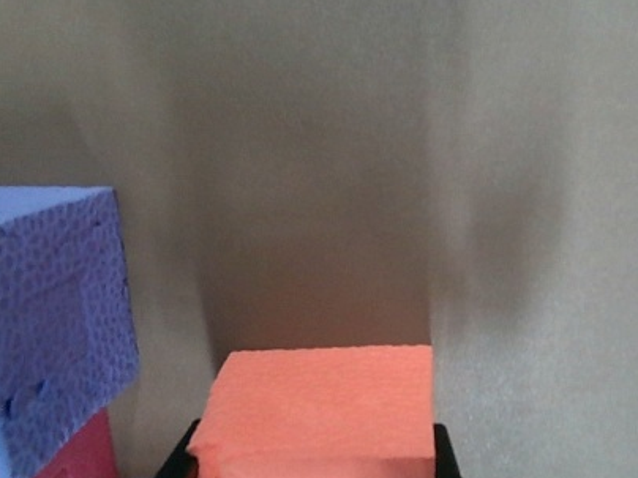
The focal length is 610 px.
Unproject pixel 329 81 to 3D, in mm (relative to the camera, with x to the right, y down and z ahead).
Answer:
(3, -41, 161)

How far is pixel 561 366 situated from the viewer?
6.65 inches

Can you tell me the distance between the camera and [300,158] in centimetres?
16.7

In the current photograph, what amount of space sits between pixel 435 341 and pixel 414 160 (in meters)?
0.052

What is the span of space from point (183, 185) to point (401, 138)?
62mm

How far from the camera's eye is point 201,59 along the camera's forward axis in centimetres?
16.5

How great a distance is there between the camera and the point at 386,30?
15.6 cm

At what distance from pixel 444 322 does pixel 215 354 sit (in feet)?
0.226

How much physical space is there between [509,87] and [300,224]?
0.066 m

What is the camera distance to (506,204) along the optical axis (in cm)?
16.1

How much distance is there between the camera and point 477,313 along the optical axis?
0.169 metres

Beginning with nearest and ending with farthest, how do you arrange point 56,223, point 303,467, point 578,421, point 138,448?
point 303,467 → point 56,223 → point 578,421 → point 138,448

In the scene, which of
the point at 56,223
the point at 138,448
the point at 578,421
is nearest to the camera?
the point at 56,223

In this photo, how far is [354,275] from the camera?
17.2cm

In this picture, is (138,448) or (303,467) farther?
(138,448)

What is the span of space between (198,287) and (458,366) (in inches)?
3.11

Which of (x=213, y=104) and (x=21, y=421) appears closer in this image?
(x=21, y=421)

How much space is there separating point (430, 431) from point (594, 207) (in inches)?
2.92

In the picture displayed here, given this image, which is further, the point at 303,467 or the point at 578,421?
the point at 578,421

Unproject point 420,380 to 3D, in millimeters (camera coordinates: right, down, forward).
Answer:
(26, 36, 154)

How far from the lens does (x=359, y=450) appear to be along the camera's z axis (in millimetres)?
127

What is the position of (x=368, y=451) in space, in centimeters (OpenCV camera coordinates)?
(1.0, 4.4, 12.7)

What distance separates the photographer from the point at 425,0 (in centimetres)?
15.2
